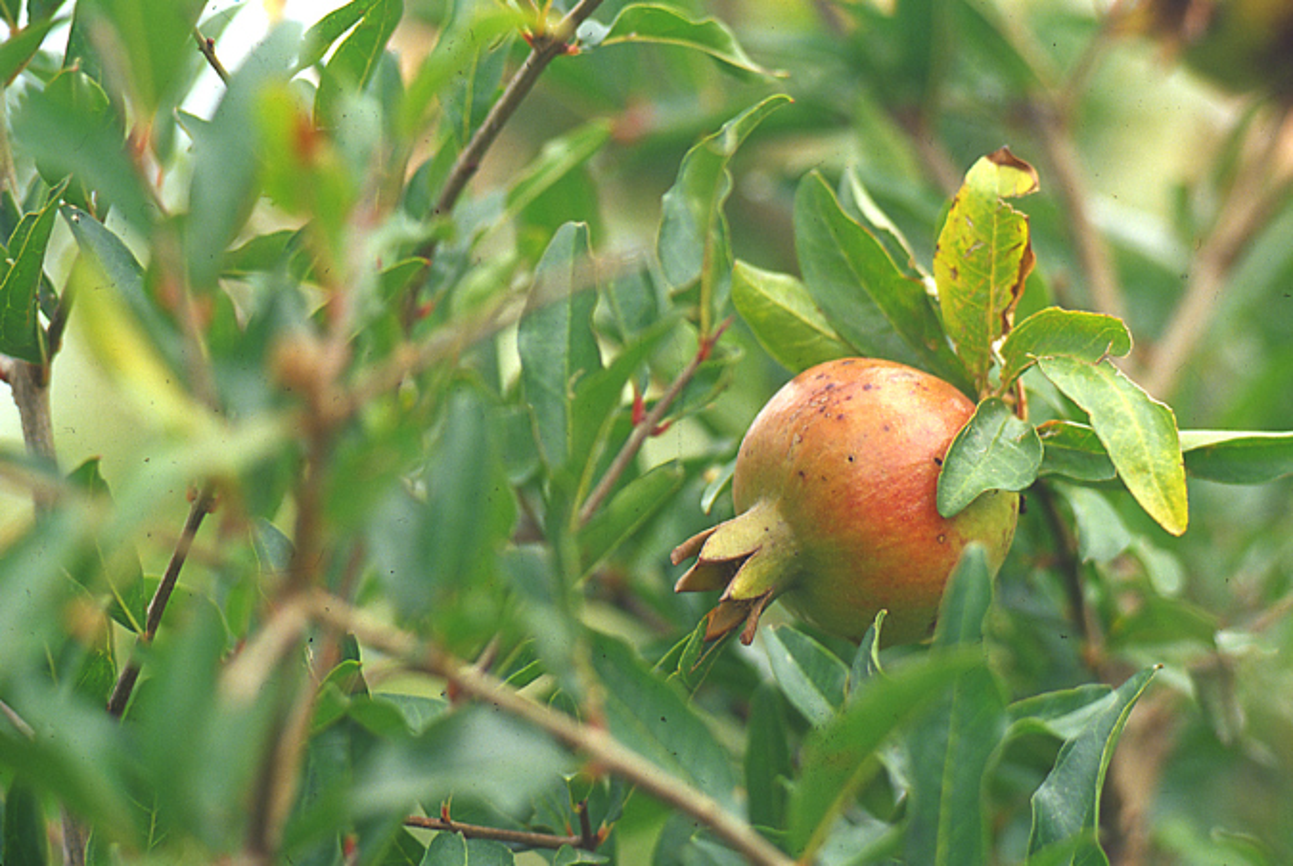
The longest visible dimension of the narrow lance-shaped leaf seen at [558, 338] is 6 cm.
The longest visible dimension of the glossy green leaf seen at [230, 159] is 5 cm.
To fit around the ripening pomegranate fruit, the fingers should spread 6 cm.
The span of the narrow lance-shaped leaf seen at [558, 338] from edge to edge is 2 cm.
